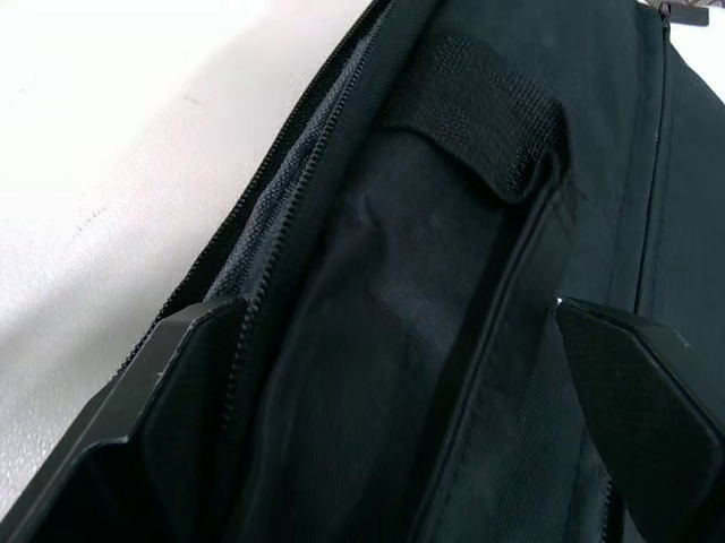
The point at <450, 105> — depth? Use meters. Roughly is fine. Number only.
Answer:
0.12
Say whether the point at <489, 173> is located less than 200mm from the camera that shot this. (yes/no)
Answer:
Yes
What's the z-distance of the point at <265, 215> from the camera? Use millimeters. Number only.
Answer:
95
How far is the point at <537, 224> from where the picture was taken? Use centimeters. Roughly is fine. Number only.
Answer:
12
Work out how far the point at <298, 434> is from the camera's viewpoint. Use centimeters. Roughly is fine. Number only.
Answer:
9
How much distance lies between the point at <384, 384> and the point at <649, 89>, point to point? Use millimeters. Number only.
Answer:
159
